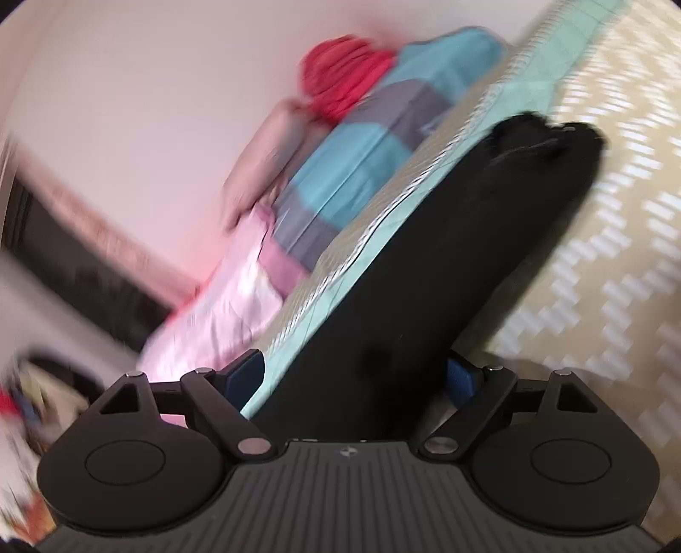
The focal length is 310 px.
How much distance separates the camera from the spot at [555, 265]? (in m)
approx. 0.110 m
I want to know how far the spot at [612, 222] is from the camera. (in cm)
approx. 9.2 cm
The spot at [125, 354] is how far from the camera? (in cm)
approx. 177.3 cm
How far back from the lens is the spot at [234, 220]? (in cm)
approx. 102.2 cm
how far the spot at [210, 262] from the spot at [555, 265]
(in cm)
approx. 149.2 cm
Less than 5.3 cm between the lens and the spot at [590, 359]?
no
